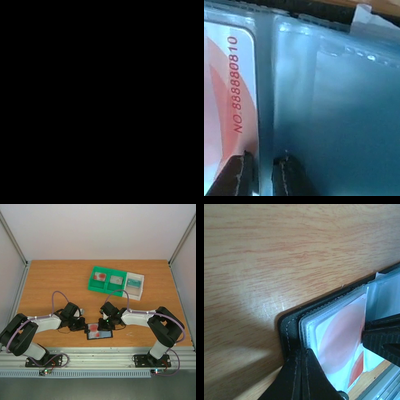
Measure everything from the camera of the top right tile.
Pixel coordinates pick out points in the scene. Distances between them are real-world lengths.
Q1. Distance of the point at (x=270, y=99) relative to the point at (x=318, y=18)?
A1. 0.023 m.

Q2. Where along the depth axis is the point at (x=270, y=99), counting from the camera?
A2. 0.086 m.

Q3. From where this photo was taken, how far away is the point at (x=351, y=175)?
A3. 0.083 m.

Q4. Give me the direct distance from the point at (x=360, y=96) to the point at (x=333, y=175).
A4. 0.022 m.

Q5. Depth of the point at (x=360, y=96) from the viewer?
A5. 0.073 m.

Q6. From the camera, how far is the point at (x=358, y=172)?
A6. 0.082 m.

